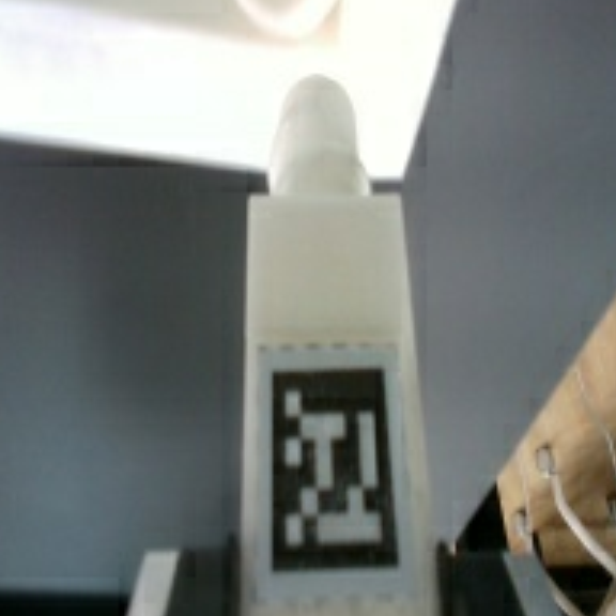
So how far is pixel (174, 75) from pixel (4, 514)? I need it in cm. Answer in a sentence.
Going straight from pixel (174, 75) to pixel (4, 514) covers 25.1 cm.
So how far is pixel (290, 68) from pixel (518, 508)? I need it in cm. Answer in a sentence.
Going straight from pixel (290, 68) to pixel (518, 508) covers 239.4 cm.
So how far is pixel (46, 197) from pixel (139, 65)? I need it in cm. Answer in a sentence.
Going straight from pixel (46, 197) to pixel (139, 65) covers 7.6 cm.
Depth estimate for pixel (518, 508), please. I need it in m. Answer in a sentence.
In camera coordinates, pixel (518, 508) has a depth of 2.274 m.
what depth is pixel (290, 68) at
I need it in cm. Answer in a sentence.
Looking through the camera, pixel (290, 68) is about 14.2 cm away.
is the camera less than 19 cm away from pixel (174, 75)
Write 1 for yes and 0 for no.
1
